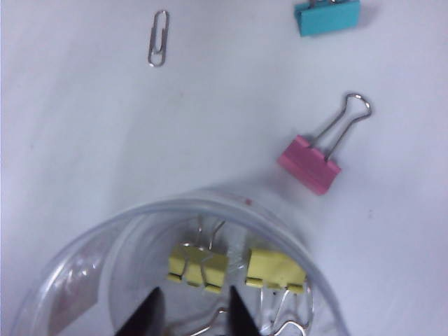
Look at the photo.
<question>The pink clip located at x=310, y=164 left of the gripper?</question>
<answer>No</answer>
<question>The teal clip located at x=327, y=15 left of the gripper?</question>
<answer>No</answer>
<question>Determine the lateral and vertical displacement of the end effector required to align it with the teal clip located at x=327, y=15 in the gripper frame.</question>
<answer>51 mm to the right / 65 mm up</answer>
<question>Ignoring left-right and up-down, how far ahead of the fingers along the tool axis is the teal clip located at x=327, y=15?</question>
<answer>93 mm</answer>
